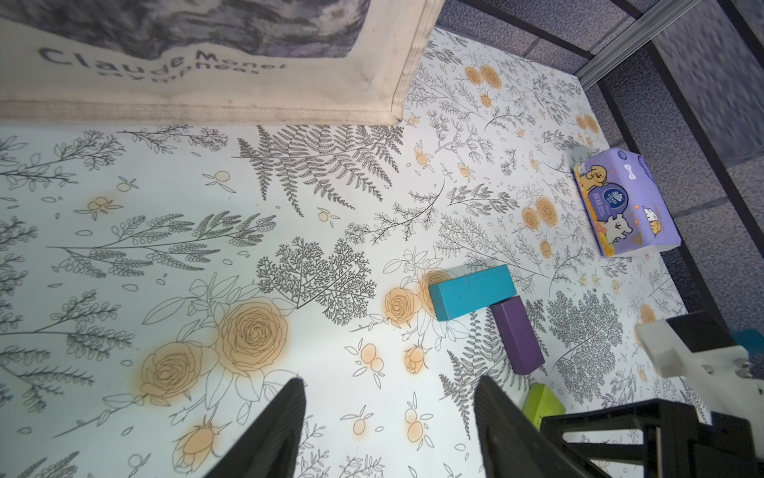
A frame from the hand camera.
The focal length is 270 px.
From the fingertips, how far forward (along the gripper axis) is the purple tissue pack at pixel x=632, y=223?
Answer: Approx. 25.4cm.
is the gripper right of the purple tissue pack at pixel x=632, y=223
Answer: No.
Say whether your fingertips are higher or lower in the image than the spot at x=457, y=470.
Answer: Higher.
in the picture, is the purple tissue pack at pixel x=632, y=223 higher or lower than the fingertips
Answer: Higher.
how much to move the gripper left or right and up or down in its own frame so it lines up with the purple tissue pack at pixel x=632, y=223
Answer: Right by 31.9cm, down by 5.2cm.
